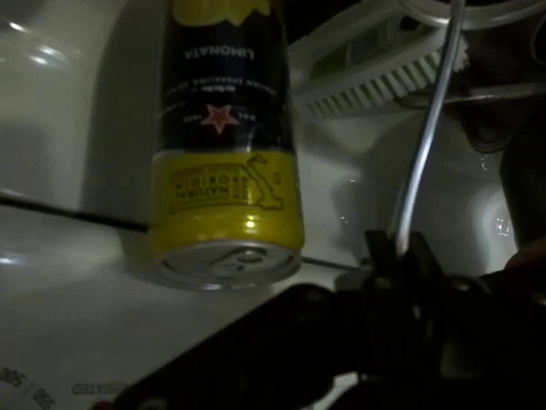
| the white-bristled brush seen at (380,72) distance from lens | 24.6 centimeters. |
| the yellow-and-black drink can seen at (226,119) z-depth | 17.3 centimeters. |
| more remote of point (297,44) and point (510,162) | Point (510,162). |
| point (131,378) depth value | 18.6 centimeters. |
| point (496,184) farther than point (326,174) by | 8.4 centimeters. |
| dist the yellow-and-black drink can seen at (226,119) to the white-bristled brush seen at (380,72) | 10.7 centimeters. |
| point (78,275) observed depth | 18.1 centimeters. |
